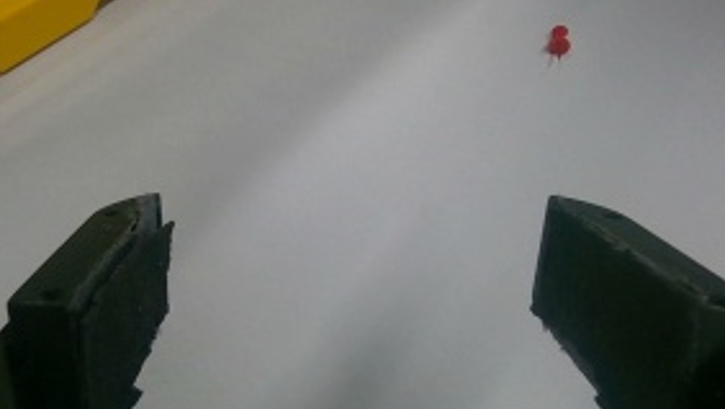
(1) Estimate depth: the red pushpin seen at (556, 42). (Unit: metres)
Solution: Around 0.264 metres.
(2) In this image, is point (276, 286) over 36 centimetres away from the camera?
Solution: No.
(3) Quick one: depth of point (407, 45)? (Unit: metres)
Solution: About 0.262 metres.
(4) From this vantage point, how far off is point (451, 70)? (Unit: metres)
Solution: Estimated at 0.255 metres.
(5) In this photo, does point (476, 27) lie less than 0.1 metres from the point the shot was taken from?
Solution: No.
